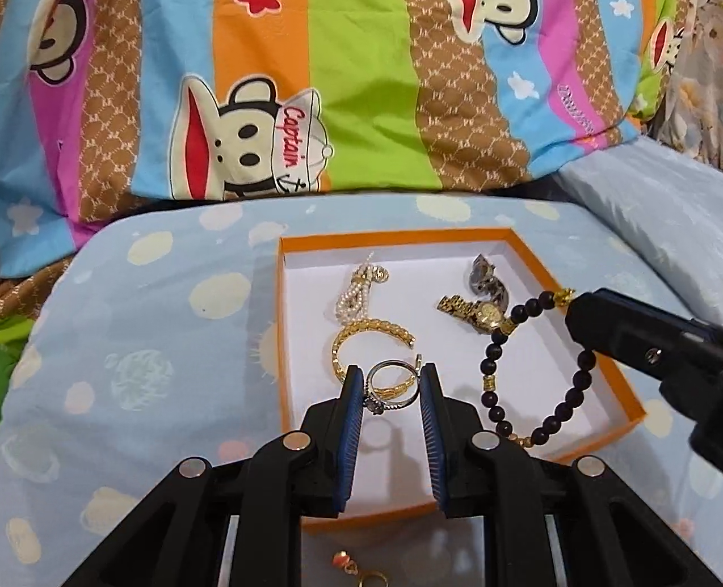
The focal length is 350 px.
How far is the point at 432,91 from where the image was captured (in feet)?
1.393

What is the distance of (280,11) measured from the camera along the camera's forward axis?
1.145ft

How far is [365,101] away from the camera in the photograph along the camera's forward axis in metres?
0.420

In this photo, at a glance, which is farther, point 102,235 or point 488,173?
point 488,173

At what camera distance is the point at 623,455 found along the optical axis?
0.164 meters

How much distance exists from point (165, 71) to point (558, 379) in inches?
21.09

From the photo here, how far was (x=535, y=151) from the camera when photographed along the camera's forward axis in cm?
42.6

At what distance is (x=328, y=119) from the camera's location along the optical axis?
0.419 metres

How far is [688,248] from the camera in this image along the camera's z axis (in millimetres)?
297

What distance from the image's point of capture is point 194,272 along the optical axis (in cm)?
27.5

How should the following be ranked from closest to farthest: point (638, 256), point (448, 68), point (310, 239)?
1. point (310, 239)
2. point (638, 256)
3. point (448, 68)

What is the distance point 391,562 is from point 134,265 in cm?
31.2

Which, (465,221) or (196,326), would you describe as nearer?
(196,326)

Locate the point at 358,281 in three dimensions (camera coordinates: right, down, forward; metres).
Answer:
(-0.002, -0.009, 0.262)

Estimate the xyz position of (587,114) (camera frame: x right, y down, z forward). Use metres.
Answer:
(0.428, -0.344, 0.502)

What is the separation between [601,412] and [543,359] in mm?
61

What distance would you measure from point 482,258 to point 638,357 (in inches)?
8.45

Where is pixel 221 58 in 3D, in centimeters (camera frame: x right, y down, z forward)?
(-18.3, -29.0, 34.0)

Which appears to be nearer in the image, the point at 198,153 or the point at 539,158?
the point at 198,153

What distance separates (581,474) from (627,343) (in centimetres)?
5.0

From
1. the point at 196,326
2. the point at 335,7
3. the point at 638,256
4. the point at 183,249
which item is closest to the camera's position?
the point at 196,326

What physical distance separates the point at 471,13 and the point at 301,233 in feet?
1.576

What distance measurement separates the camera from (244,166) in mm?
388
